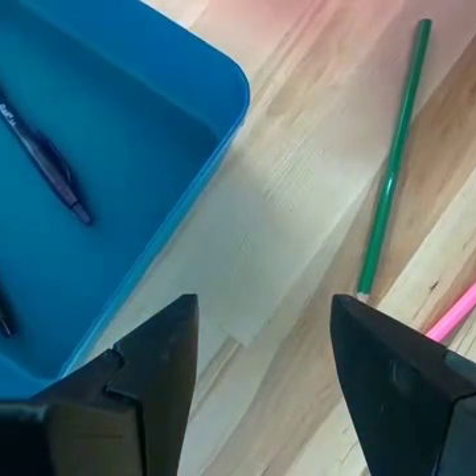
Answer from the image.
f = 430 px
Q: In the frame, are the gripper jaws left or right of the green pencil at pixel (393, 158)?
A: left
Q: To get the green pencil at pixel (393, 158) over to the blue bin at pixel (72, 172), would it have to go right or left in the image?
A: left
